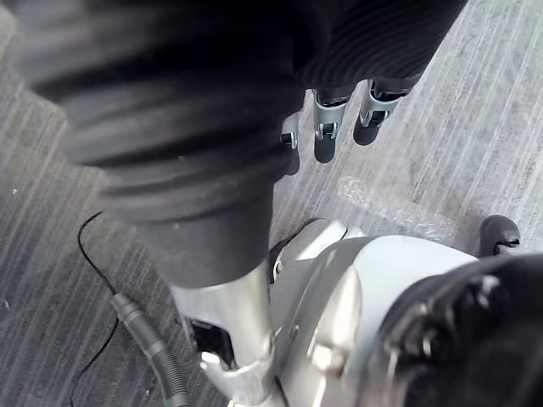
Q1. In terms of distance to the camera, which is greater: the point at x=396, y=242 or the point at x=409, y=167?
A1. point at x=409, y=167

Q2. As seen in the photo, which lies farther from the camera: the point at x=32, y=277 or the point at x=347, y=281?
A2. point at x=32, y=277

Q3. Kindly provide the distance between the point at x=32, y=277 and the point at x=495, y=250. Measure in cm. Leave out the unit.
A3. 108.9

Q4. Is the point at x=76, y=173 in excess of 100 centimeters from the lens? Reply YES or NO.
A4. NO.

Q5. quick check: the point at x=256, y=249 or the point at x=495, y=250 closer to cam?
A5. point at x=256, y=249

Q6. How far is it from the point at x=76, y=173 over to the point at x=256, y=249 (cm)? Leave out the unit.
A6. 73.4

